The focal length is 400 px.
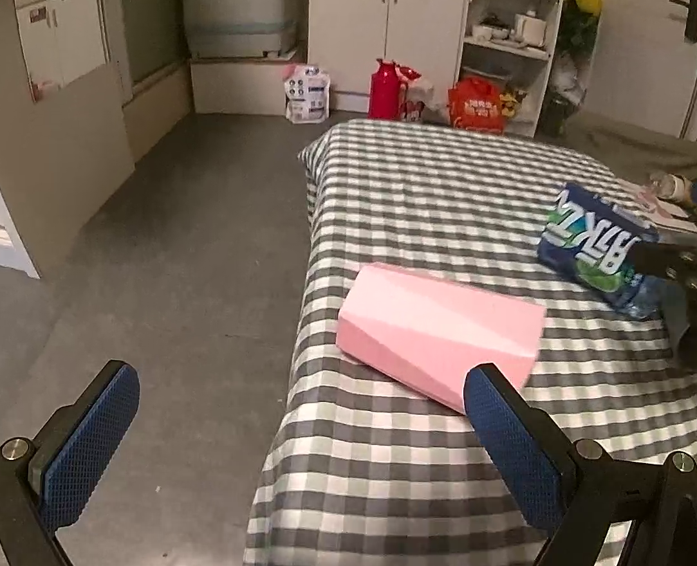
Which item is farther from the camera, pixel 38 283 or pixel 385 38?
pixel 385 38

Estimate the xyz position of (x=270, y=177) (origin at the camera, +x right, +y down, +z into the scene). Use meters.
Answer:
(-0.270, -0.369, 1.337)

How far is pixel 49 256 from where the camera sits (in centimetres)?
91.2

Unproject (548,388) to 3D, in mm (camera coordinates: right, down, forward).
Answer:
(125, 66, 219)

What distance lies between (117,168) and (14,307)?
64.2 centimetres

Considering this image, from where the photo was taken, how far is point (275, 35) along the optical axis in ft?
4.88

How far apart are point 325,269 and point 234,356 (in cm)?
61.7

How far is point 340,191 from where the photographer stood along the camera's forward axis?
34.3 cm

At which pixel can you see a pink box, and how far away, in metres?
[438, 334], 0.177 metres

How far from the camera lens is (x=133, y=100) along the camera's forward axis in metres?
1.24

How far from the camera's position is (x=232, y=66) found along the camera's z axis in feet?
5.19

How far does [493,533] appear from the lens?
0.514 ft

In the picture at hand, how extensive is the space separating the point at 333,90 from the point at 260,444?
5.327ft

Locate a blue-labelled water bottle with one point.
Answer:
[596, 253]

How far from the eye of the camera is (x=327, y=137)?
437 mm

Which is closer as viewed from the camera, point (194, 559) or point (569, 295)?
point (569, 295)

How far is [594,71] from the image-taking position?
164.4 centimetres

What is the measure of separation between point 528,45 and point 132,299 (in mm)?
2063

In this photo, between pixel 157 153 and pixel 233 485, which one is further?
pixel 157 153
